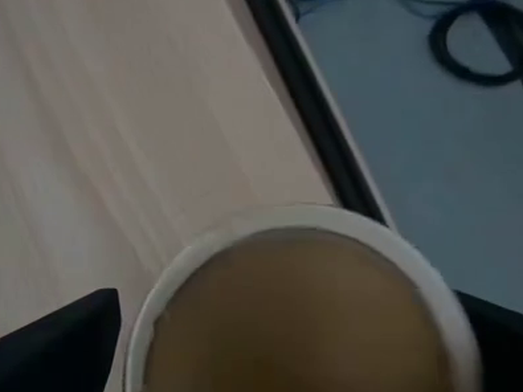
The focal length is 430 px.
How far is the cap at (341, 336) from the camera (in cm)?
7.4
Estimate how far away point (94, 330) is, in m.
0.091
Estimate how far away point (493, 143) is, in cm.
119.9
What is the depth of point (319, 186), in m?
0.190
